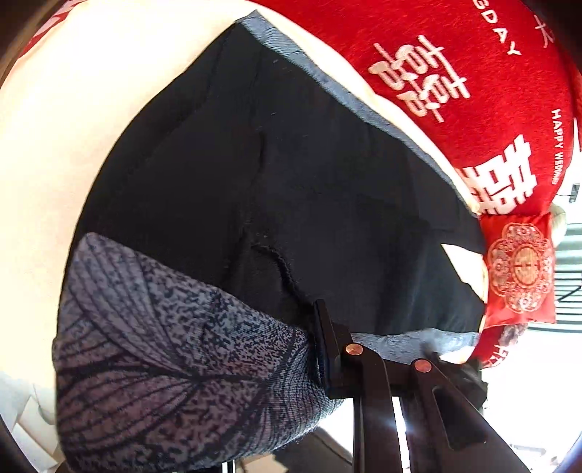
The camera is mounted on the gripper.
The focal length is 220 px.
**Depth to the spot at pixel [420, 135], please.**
About 0.362 m.

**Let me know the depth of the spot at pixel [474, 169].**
About 0.401 m.

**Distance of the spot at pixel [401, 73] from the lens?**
About 0.261 m.

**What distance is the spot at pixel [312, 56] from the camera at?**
About 0.232 m.

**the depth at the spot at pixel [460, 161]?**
About 0.397 m.

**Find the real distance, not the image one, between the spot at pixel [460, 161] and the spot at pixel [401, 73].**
About 0.272 m.

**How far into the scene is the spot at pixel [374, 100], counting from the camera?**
About 0.305 m.

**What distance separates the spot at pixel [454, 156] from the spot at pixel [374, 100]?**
About 0.261 m.

